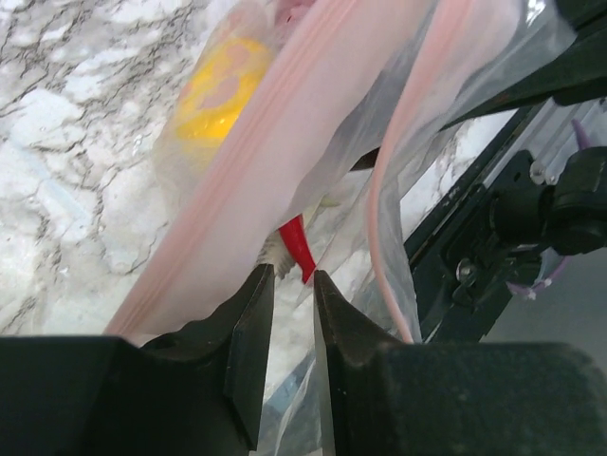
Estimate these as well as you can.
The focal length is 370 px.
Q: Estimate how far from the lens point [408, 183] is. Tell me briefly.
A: I'd say 14.9 inches.
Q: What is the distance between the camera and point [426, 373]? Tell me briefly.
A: Approximately 1.2 inches.
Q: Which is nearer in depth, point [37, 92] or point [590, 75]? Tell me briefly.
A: It looks like point [590, 75] is nearer.
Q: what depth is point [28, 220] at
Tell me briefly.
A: 9.2 inches.
